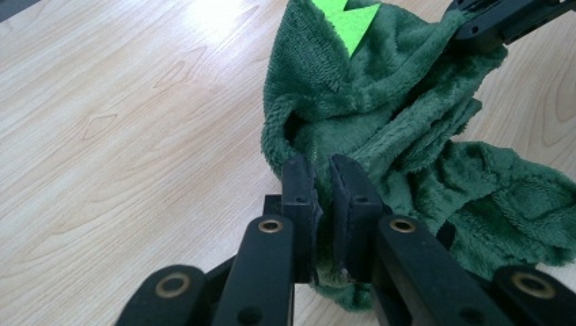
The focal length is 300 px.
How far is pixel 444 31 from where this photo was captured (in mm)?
127

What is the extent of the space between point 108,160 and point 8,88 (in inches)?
5.08

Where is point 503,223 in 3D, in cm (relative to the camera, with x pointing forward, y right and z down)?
(16.8, 12.3, 3.5)

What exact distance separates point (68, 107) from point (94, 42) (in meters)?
0.075

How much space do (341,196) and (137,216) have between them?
171 mm

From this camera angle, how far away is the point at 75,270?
0.616ft

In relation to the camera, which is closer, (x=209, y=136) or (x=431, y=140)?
(x=431, y=140)

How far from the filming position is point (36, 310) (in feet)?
0.585

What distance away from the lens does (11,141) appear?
232mm

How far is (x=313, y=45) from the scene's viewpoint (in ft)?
0.353

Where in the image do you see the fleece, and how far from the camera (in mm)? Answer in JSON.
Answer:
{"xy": [379, 136], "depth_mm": 113}

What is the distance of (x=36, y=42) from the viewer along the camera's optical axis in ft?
0.916

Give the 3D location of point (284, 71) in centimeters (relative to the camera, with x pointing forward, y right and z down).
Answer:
(10.9, -0.1, -3.4)

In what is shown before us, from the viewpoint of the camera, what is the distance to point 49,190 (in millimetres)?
213

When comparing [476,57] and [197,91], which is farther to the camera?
[197,91]

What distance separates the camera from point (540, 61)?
25.1 centimetres

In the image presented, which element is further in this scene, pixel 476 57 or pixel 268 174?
pixel 268 174

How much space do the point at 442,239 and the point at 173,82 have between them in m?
0.234
